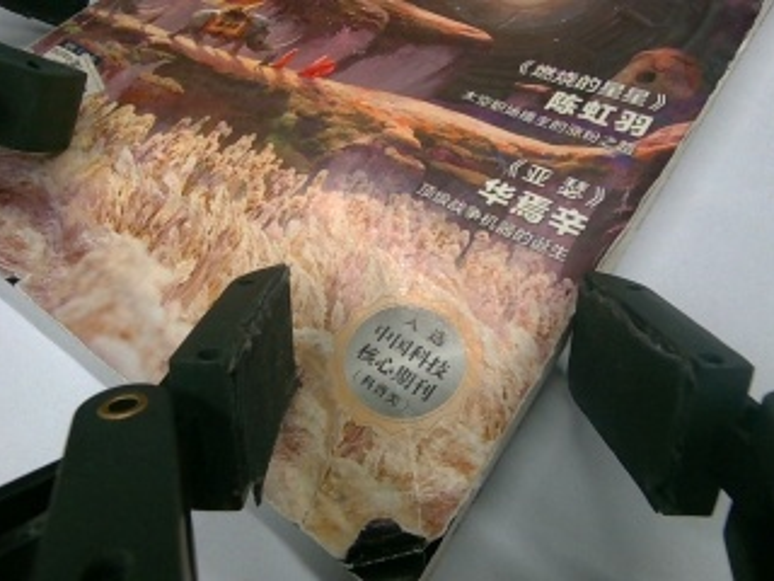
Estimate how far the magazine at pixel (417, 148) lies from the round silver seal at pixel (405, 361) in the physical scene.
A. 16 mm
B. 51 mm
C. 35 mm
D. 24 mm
B. 51 mm
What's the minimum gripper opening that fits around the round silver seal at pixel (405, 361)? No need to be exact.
20 mm
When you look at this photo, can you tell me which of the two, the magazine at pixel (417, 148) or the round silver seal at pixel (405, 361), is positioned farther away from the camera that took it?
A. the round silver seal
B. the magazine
B. the magazine
